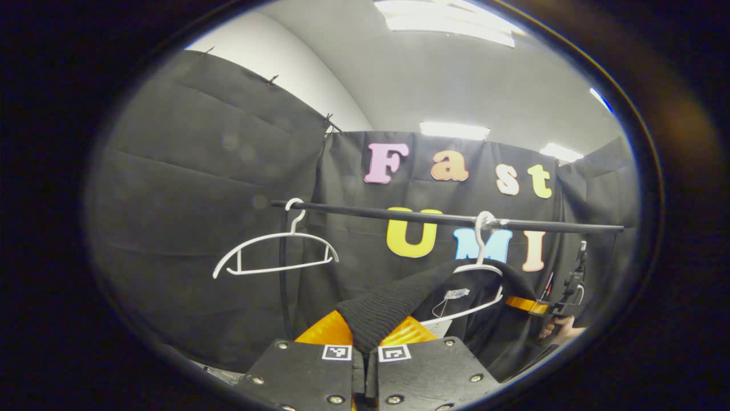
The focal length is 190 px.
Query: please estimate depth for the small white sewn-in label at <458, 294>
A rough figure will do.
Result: 9 inches
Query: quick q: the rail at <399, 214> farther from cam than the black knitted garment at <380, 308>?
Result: yes
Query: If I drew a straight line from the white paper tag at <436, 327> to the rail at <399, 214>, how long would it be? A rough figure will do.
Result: 10 inches
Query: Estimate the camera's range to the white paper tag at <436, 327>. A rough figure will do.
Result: 9 inches
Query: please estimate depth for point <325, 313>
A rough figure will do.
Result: 39 inches
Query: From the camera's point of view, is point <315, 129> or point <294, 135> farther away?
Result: point <315, 129>
